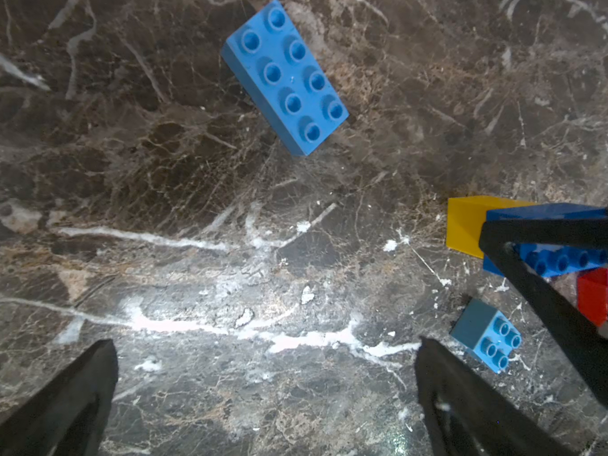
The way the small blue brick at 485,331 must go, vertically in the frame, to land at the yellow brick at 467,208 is up.
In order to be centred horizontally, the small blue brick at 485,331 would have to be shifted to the left.
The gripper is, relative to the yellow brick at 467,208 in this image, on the left.
